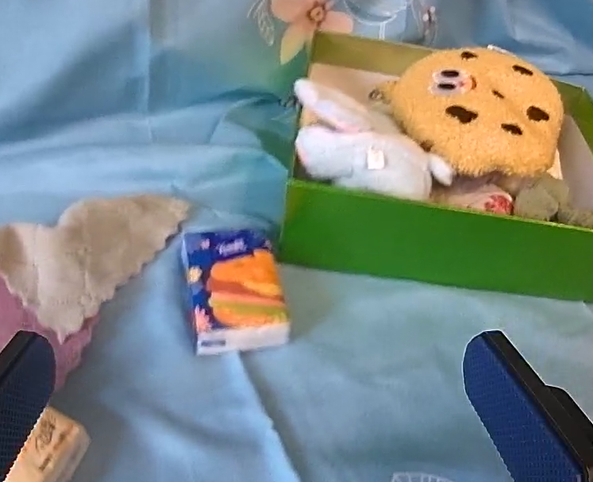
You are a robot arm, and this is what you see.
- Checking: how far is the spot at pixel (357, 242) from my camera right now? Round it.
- around 0.30 meters
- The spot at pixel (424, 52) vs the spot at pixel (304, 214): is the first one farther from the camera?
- yes
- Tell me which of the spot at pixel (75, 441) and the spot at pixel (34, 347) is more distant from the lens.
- the spot at pixel (75, 441)
